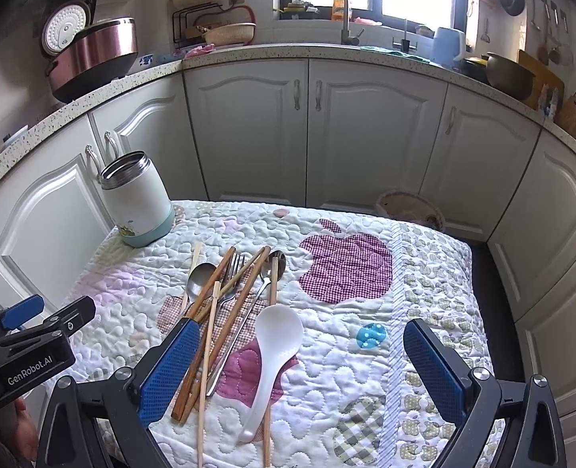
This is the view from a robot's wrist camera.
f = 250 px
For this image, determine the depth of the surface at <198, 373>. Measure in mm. 209 mm or so.
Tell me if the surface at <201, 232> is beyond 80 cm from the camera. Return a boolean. false
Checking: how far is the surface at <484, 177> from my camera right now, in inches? It's 28.8 in away.
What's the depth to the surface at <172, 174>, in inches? About 32.1 in from the camera.
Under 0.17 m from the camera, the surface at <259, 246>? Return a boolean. false
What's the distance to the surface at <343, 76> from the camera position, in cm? Estimated at 64.7 cm.
